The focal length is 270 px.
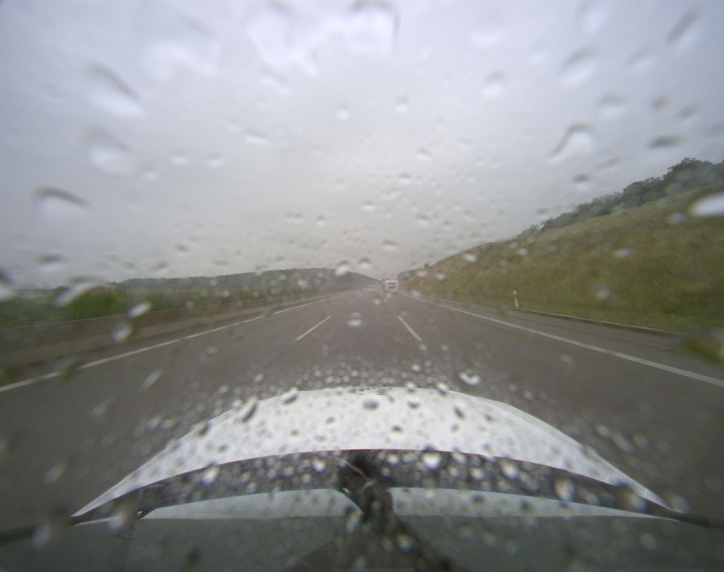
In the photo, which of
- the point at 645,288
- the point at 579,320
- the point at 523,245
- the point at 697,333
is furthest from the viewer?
the point at 523,245

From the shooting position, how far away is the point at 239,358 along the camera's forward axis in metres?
5.92

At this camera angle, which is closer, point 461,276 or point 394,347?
point 394,347

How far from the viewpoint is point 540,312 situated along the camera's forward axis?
1388cm

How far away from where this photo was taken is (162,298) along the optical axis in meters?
10.0

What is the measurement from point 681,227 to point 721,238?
3715mm

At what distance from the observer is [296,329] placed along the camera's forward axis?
978 centimetres

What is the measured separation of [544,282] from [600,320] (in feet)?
36.7

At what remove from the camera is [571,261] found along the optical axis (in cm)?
2066

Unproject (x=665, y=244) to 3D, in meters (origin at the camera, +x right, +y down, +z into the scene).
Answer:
(15.94, -2.09, 14.46)

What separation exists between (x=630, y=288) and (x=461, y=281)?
91.8ft

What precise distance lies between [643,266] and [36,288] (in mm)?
23758

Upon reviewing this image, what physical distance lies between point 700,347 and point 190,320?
603 inches

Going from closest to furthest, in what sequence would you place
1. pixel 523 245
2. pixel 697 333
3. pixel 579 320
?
pixel 697 333 < pixel 579 320 < pixel 523 245

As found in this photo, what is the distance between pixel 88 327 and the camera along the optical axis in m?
6.92

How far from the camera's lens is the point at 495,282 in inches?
1144

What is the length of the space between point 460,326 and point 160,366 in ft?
28.8

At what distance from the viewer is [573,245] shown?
23.1m

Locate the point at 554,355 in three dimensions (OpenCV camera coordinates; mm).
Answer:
(4013, 1497, 5800)

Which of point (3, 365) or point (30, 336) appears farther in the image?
point (30, 336)

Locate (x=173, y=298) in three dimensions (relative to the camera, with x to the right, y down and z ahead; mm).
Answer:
(-7644, 543, 10723)

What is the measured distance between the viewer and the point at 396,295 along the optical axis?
47352 millimetres
